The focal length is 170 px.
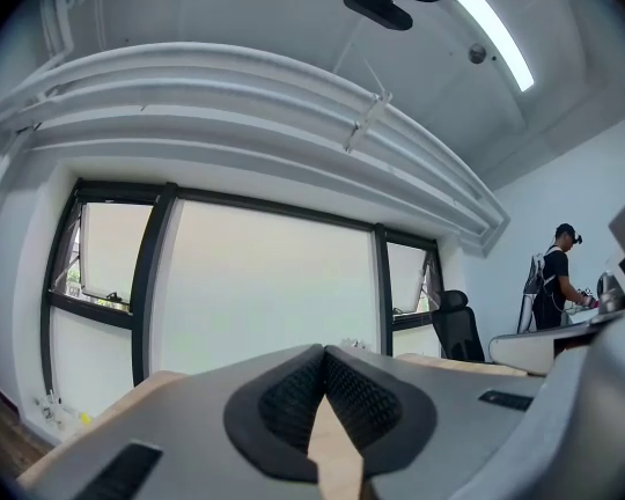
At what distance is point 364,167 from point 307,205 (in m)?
0.50

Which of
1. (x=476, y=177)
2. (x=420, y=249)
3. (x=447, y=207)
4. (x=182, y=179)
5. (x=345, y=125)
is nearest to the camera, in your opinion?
(x=345, y=125)

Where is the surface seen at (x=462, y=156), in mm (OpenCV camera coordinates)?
(2431, -1565, 2119)

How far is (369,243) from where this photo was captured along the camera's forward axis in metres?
1.49

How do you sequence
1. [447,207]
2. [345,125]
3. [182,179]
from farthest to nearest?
[447,207], [182,179], [345,125]

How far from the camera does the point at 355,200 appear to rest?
1.17 metres

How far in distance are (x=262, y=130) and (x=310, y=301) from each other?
111.4 cm

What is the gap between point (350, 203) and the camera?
120.2 centimetres

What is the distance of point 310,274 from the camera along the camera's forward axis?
3.972ft

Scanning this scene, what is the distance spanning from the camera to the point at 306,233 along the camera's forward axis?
1.29m

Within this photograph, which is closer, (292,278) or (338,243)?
(292,278)

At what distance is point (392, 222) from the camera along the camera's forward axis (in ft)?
4.81

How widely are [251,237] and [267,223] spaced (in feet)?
0.51

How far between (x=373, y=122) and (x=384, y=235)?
95.0 centimetres

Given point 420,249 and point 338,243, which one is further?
point 420,249

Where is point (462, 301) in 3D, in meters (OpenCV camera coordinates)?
(1.178, 0.401, 1.074)

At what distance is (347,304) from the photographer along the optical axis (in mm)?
1243

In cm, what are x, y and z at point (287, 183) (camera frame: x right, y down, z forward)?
(-15.1, -40.2, 101.7)

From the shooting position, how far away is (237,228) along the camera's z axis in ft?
3.69

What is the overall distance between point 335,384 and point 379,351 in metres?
1.42

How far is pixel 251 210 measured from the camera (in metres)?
1.19

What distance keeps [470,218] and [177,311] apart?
2940 millimetres

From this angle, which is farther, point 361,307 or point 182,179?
point 361,307
